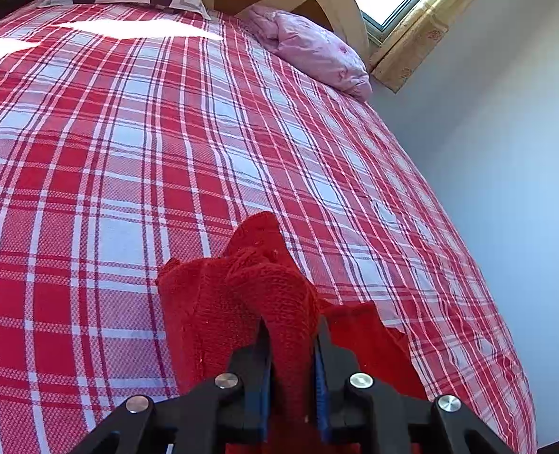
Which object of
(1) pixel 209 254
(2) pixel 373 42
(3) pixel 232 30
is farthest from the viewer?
(2) pixel 373 42

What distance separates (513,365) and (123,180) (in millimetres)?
936

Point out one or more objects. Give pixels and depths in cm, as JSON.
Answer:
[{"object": "plaid bed", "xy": [72, 187], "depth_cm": 23.3}]

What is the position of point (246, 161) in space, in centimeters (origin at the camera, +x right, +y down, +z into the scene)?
(-4.8, -9.6, 42.0)

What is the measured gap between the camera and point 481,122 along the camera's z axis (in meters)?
1.545

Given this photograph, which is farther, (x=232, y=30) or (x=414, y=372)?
(x=232, y=30)

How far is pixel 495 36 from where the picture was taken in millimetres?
1363

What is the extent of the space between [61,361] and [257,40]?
1164 millimetres

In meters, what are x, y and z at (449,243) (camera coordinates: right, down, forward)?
(0.482, 0.040, 0.734)

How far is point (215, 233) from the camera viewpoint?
0.296m

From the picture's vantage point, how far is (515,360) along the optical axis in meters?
0.569

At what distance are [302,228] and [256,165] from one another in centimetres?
12.0

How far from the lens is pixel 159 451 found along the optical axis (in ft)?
0.172

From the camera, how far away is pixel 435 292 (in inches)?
19.59

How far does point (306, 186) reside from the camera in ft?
1.546

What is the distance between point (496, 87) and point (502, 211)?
0.894m

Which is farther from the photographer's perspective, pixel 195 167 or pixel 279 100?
pixel 279 100

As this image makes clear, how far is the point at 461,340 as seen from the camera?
45.3 cm
